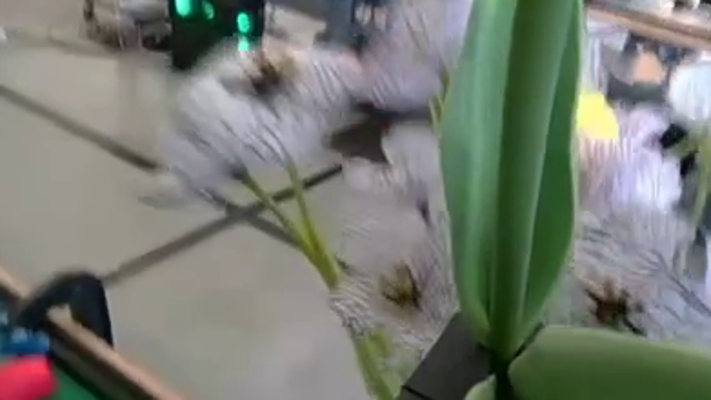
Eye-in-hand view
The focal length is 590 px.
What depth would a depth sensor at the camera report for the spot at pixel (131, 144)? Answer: 2.82 m.
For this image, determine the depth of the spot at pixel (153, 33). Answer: 4.01 m.
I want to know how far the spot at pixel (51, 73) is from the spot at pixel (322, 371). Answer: 2.58 m.
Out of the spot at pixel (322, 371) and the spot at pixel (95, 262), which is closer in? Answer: The spot at pixel (322, 371).
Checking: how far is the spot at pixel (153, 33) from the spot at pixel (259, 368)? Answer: 2.93 m.
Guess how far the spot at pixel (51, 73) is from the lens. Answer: 3.45 m.
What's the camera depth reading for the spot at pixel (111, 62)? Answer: 3.71 m.
